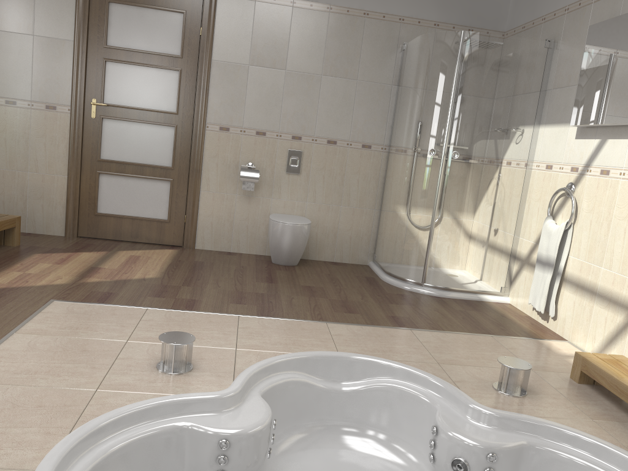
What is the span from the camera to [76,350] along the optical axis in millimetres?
2339

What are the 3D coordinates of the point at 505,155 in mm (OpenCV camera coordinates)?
(1378, -577, 3924)

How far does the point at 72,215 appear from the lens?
4.49 meters

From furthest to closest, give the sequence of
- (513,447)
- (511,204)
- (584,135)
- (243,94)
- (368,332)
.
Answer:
(243,94) → (511,204) → (584,135) → (368,332) → (513,447)

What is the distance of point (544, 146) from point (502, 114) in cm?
37

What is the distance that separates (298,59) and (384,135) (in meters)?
0.95

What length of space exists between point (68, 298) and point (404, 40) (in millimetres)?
3284

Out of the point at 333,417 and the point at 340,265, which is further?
the point at 340,265

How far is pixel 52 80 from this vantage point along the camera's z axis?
170 inches

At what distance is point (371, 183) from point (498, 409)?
2751mm

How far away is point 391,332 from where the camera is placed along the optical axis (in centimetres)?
309

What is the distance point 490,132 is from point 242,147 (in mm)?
1982

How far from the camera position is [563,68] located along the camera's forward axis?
368 centimetres

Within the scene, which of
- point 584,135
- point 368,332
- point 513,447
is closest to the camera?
point 513,447

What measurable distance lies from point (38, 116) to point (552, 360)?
410cm

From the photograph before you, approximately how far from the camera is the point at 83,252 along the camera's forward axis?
160 inches

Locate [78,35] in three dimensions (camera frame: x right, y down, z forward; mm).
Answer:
(-1843, -1569, 4263)

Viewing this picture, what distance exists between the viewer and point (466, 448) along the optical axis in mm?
2085

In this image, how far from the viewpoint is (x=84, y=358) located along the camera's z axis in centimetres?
227

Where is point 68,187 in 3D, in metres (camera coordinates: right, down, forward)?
(-2.00, -0.39, 4.45)

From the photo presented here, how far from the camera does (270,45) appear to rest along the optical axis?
4445 mm

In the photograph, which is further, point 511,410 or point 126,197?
point 126,197

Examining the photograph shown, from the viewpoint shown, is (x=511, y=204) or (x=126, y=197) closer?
(x=511, y=204)
